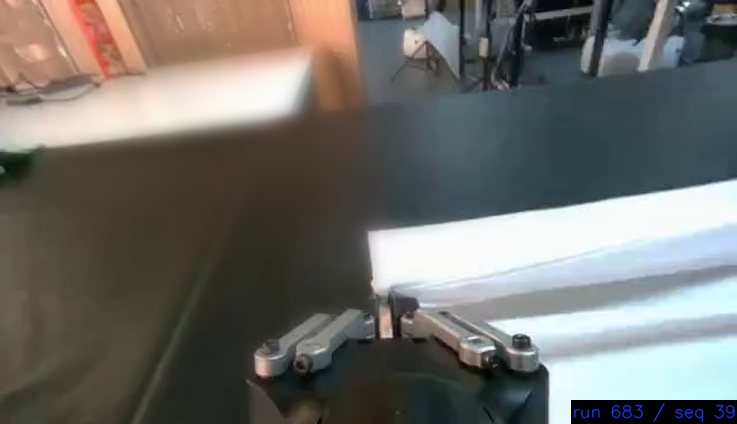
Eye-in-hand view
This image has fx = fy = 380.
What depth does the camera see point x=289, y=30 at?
About 132 cm.
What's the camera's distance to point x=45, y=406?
Somewhere near 25 cm.
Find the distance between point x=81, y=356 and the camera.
28 cm.
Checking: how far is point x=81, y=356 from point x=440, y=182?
Roughly 36 cm in a straight line.
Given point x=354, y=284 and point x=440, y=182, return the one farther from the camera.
Point x=440, y=182.
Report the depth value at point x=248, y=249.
Point x=248, y=249 sits about 37 cm away.
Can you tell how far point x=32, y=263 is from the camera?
I'd say 39 cm.
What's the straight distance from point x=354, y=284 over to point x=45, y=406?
They're about 22 cm apart.
